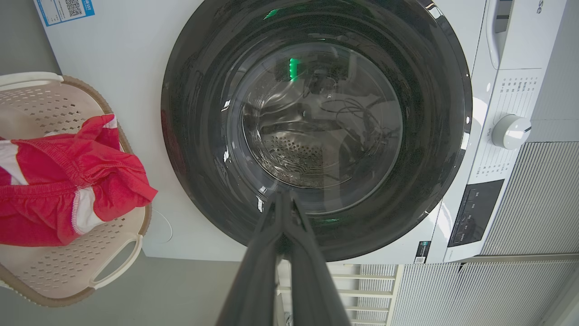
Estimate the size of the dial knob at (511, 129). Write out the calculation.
Physical span ~ 4.7 cm
Edge pixels: (505, 148), (516, 116)
Span in the image = sqrt((516 - 505)**2 + (148 - 116)**2) = 34 px
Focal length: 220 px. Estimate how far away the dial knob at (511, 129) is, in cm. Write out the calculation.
Depth = focal length * physical span / span in the image = 220 * 4.7 / 34 = 30.4 cm
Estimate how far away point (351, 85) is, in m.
0.34
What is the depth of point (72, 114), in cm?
31.4
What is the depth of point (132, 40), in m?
0.32
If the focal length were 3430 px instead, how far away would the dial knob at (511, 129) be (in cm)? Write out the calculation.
Depth = focal length * physical span / span in the image = 3430 * 4.7 / 34 = 474.1 cm
